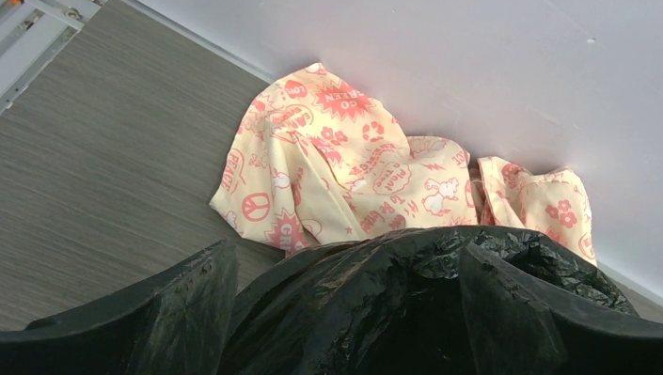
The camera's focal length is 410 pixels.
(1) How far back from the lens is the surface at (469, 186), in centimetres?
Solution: 43.3 cm.
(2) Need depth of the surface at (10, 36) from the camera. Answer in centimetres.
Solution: 39.3 cm.
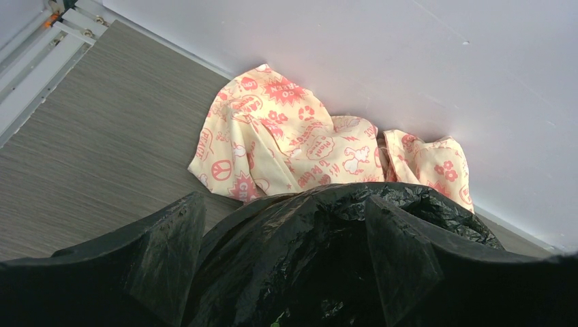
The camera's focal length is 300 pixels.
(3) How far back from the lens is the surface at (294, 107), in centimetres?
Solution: 47.0 cm.
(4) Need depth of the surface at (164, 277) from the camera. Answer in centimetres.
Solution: 10.0 cm.
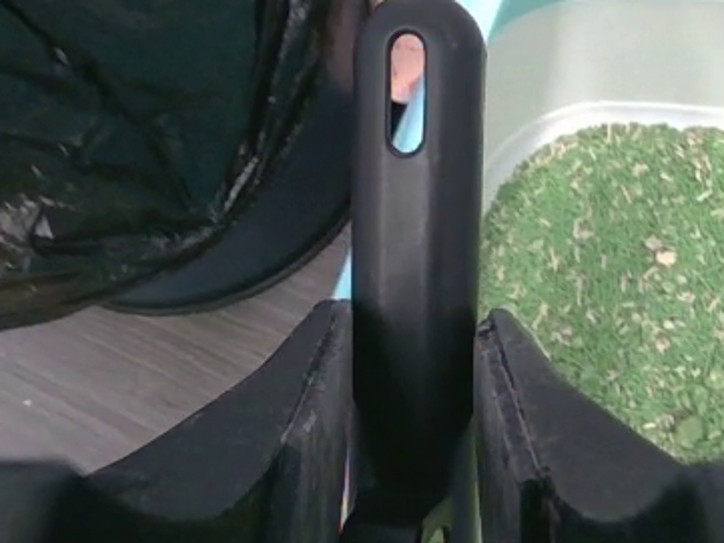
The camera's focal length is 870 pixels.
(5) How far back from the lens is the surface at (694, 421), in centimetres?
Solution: 36.1 cm.
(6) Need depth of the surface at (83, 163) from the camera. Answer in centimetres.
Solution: 26.6 cm.
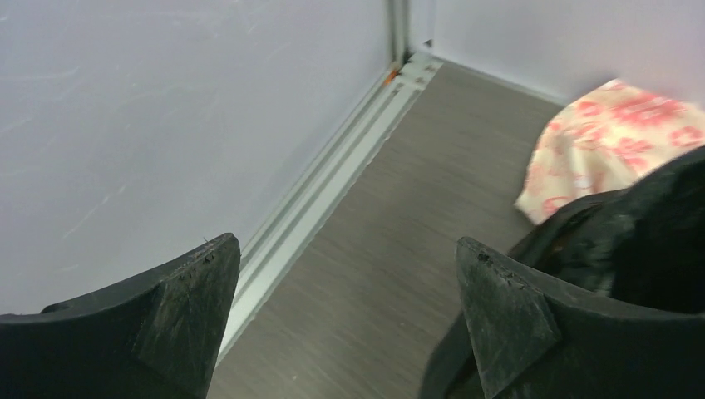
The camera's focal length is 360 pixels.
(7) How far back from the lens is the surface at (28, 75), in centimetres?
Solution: 21.9 cm.
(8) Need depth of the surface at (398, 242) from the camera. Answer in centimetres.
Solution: 41.7 cm.
